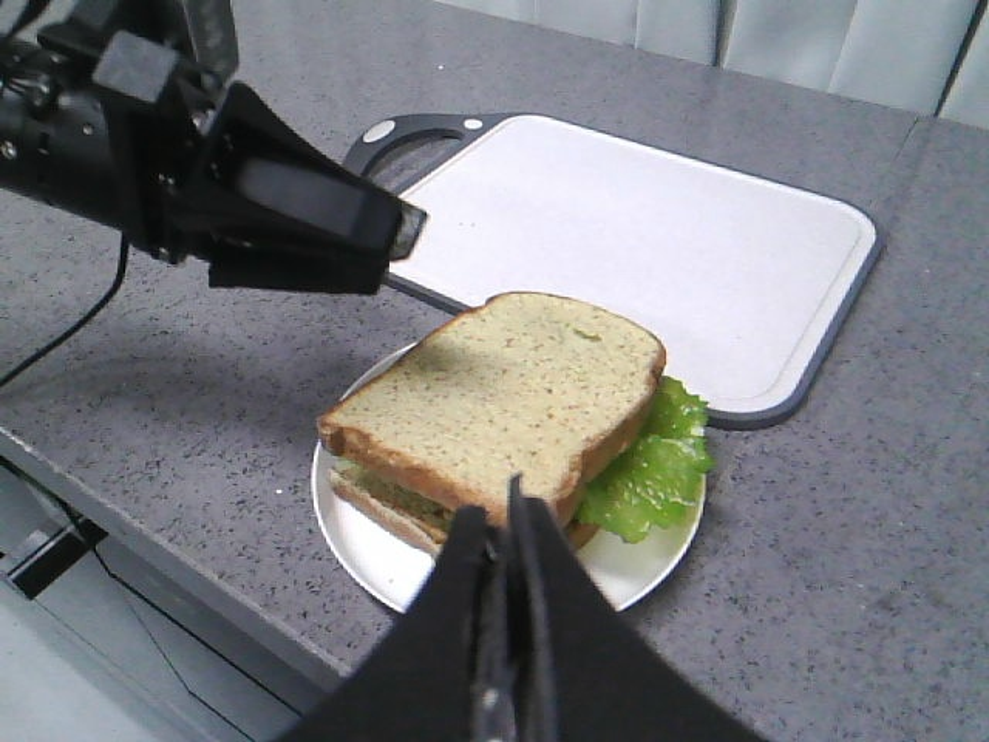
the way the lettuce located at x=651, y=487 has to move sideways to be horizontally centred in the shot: left.
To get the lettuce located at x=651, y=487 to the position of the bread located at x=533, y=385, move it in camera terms 5 cm to the left, 4 cm up and 1 cm forward.
